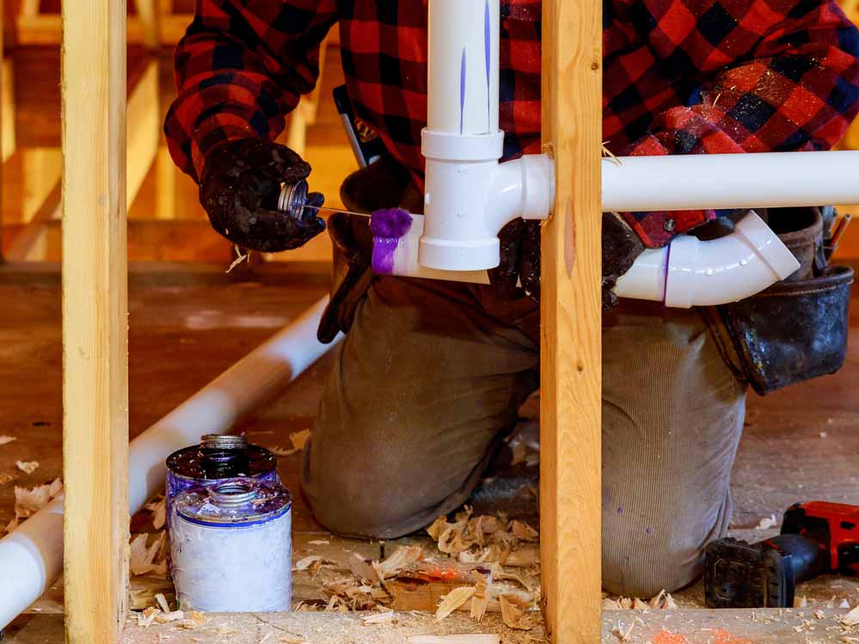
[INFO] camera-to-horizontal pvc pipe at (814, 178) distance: 1.64 metres
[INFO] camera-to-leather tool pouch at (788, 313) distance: 2.02 metres
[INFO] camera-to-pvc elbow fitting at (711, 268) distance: 1.87 metres
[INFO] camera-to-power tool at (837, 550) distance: 1.92 metres
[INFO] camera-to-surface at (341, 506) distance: 2.05 metres
